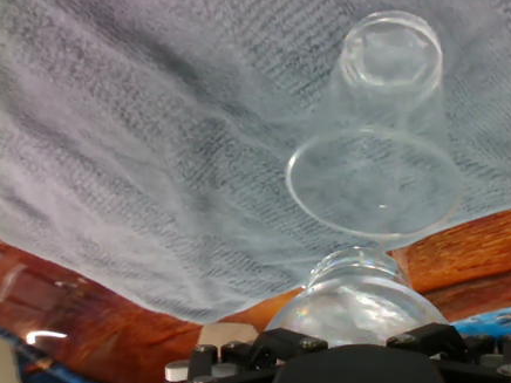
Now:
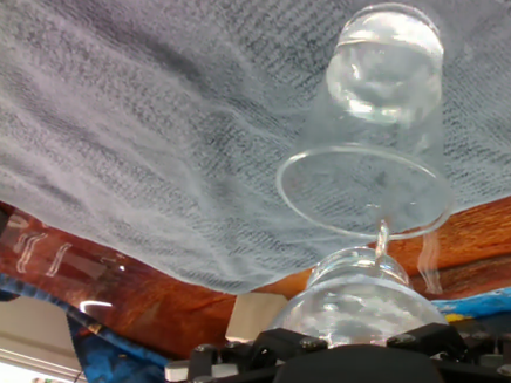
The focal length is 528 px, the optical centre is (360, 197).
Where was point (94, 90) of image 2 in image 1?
[82, 93]
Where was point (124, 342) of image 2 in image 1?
[77, 378]
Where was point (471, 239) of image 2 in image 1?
[451, 261]
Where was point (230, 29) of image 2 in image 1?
[235, 31]
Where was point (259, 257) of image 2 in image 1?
[233, 280]
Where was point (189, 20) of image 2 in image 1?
[193, 21]
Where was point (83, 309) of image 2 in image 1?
[32, 341]
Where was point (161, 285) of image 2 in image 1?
[121, 314]
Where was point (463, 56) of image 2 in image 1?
[460, 67]
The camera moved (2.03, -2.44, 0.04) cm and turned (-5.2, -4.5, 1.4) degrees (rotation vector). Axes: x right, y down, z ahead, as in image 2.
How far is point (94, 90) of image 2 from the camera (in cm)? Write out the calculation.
In image 1: (82, 93)
Lens distortion: small
With the camera's turn undone = (82, 93) rotated by (5.2, 4.5, -1.4) degrees = (125, 53)
Parallax in y = 53 − 90 = -37 px
Pixels from centre = 53 − 197 = -144 px
Depth = (focal length × move down − pixels from centre × move ahead) / parallax = (528 × (-2.44) − (-144) × 0.04) / (-37) = (-1288.32 − (-5.76)) / (-37) = -1282.56 / (-37) = 34.7 cm
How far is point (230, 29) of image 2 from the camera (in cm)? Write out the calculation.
In image 1: (235, 31)
Lens distortion: small
With the camera's turn undone = (235, 31) rotated by (5.2, 4.5, -1.4) degrees = (270, -18)
Parallax in y = -18 − 29 = -47 px
Pixels from centre = -18 − 197 = -215 px
Depth = (focal length × move down − pixels from centre × move ahead) / parallax = (528 × (-2.44) − (-215) × 0.04) / (-47) = (-1288.32 − (-8.6)) / (-47) = -1279.72 / (-47) = 27.2 cm
